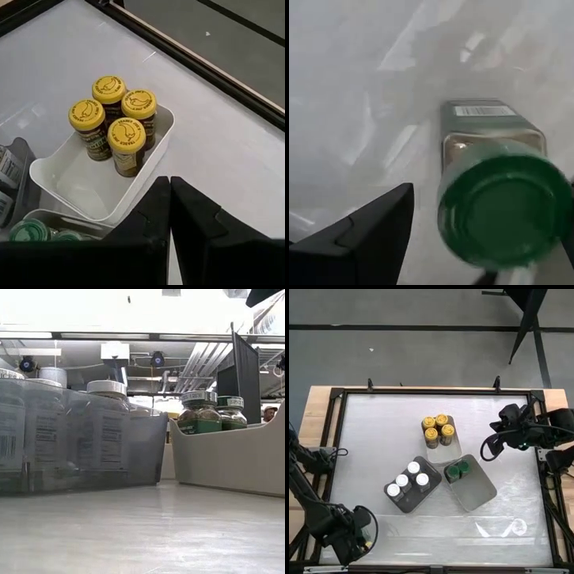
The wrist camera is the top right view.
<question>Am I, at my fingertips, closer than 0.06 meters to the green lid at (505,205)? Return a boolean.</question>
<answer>True</answer>
